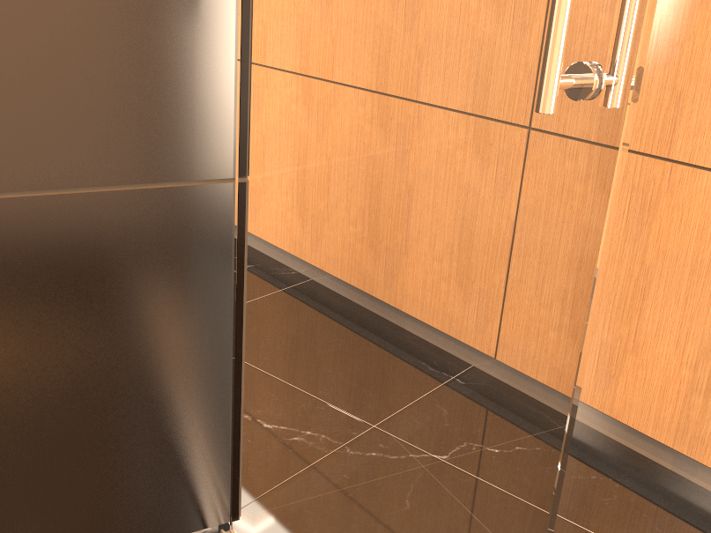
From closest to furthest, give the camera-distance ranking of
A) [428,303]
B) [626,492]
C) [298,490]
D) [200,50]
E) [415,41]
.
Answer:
[415,41]
[428,303]
[200,50]
[298,490]
[626,492]

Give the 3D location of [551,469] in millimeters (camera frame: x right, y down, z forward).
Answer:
(279, 289, 1113)

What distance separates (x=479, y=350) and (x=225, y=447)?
904 millimetres

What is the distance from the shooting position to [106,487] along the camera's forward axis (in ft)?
5.72

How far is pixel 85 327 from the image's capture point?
5.22 ft

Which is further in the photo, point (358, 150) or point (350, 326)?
point (350, 326)

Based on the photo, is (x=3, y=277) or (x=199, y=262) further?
(x=199, y=262)

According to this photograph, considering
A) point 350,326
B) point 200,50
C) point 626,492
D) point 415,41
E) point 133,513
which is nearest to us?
point 415,41

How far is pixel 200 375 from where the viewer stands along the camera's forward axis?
1765 mm

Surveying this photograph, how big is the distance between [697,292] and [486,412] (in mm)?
1250

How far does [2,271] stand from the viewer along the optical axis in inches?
58.1

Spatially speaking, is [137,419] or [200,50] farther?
[137,419]

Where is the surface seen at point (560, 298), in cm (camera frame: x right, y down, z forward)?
(28, 4, 105)

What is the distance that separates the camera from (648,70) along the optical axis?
217 cm

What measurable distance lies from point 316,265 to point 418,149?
0.36m

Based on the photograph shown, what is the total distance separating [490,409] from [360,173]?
1.45 feet

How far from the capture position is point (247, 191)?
1610 millimetres

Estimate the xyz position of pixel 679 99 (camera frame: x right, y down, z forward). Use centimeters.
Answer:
(88, -45, 212)

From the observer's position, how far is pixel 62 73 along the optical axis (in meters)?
1.41

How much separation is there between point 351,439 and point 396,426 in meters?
0.15

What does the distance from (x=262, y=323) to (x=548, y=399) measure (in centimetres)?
73

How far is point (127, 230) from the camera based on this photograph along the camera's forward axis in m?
1.57

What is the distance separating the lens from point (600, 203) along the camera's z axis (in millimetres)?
975
